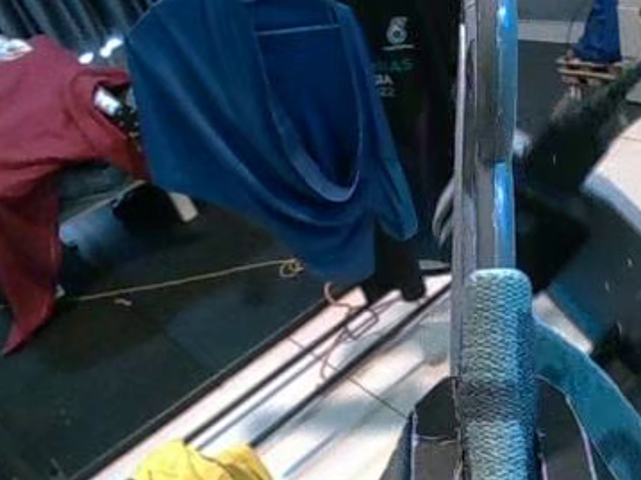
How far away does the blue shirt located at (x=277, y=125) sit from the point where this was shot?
1011 mm.
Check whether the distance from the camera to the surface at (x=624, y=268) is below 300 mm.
Yes.
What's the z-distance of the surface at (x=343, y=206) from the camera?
1093 mm.
